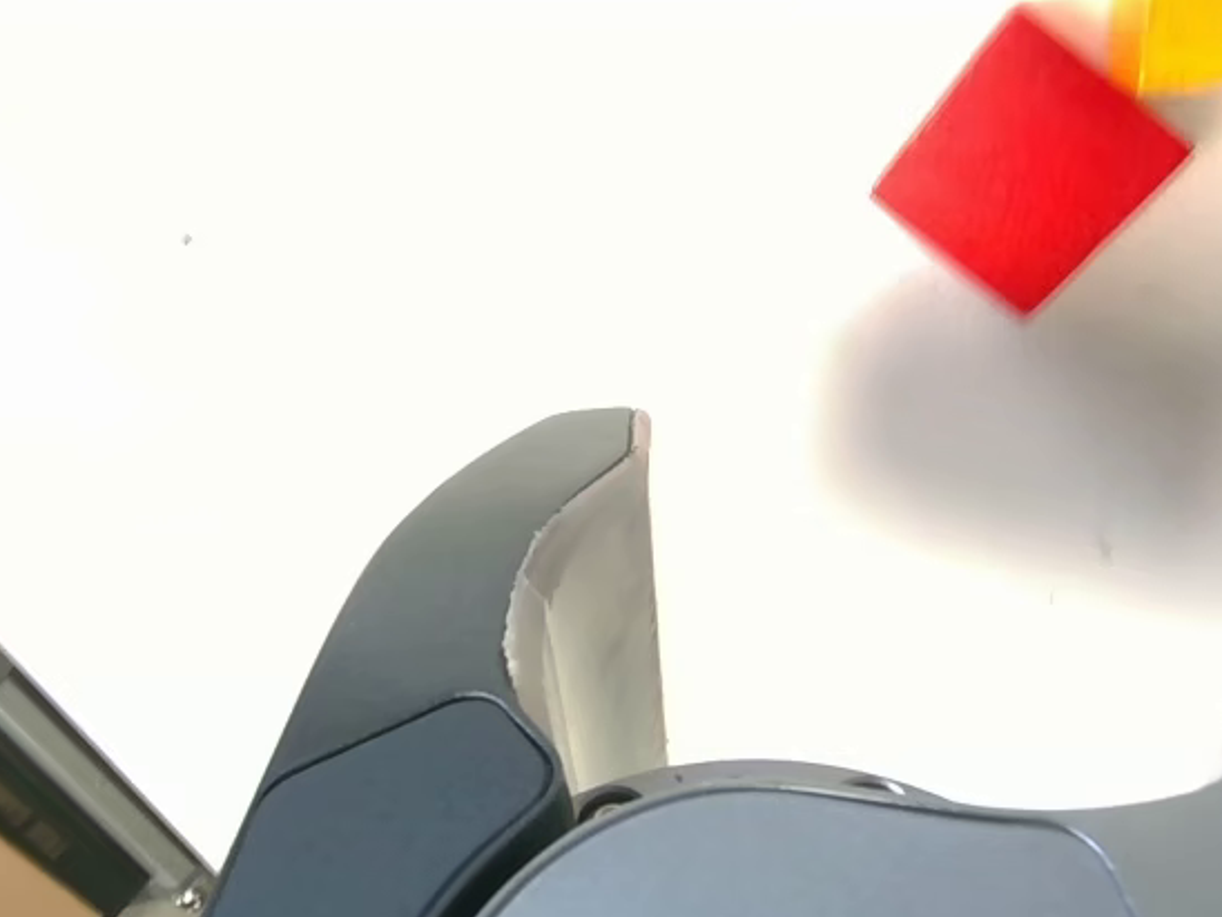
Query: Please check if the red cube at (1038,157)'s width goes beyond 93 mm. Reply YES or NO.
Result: NO.
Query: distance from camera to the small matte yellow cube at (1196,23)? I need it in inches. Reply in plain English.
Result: The camera sees the small matte yellow cube at (1196,23) at a depth of 5.4 in.
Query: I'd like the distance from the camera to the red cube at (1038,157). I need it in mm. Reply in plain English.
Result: In camera coordinates, the red cube at (1038,157) has a depth of 152 mm.
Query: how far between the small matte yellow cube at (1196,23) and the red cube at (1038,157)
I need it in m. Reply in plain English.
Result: The small matte yellow cube at (1196,23) and the red cube at (1038,157) are 0.028 m apart.
